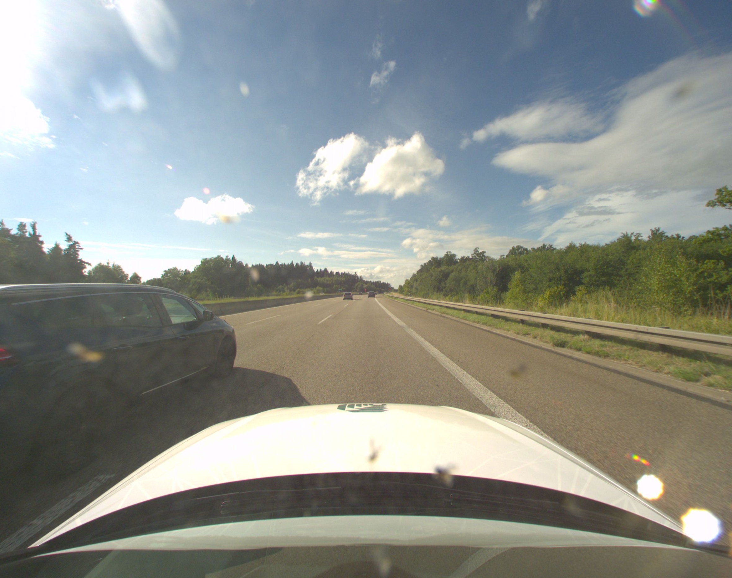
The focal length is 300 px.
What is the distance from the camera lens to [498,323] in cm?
1235

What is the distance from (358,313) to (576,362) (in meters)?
15.6

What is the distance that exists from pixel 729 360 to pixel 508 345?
3877 millimetres

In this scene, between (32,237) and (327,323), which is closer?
(327,323)

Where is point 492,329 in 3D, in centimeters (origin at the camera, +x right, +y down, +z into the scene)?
(504, 157, 1215)

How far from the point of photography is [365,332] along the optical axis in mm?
11140

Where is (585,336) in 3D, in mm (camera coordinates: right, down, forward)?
(5810, 1249, 8166)

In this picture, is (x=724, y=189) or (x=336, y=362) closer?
(x=336, y=362)

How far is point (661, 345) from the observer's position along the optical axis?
20.3ft

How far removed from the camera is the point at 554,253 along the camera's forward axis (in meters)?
67.4

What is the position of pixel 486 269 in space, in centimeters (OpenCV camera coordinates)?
(2576, -409, 6551)

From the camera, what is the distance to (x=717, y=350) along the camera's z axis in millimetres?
4933

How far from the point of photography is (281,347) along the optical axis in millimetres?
8344

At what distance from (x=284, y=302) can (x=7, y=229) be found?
84039mm

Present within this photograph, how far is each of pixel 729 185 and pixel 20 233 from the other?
127513 millimetres

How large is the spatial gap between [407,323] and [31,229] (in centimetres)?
9935

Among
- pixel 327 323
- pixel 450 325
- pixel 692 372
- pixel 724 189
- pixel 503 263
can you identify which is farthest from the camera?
pixel 503 263

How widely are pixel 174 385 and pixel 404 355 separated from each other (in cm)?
481

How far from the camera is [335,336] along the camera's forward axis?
1027cm

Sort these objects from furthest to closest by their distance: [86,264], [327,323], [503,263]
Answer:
[86,264] → [503,263] → [327,323]

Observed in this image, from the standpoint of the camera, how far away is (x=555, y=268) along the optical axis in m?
49.6

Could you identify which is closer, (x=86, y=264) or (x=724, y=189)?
(x=724, y=189)

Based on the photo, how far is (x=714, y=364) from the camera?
207 inches
